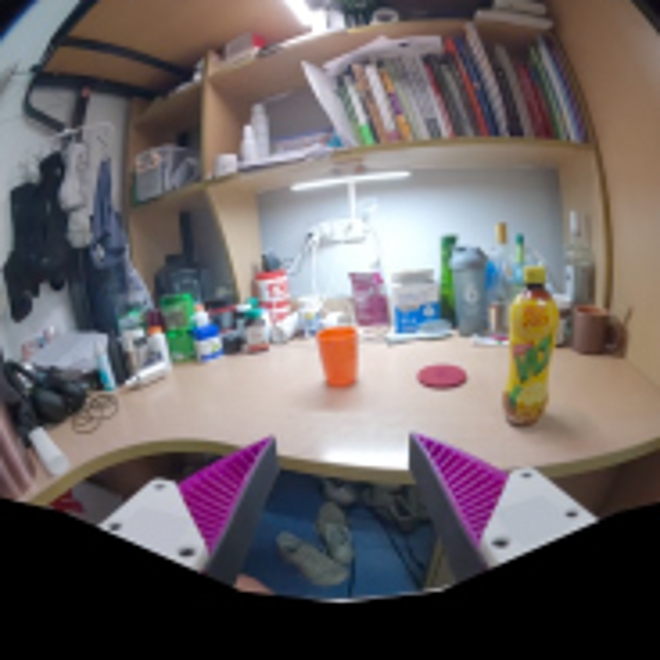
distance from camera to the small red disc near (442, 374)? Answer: 0.544 metres
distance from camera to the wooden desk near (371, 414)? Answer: 0.458 metres
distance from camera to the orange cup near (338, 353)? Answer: 0.544 metres
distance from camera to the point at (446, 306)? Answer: 0.809 metres
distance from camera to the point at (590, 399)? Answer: 0.358 metres
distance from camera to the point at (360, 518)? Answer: 1.094 metres
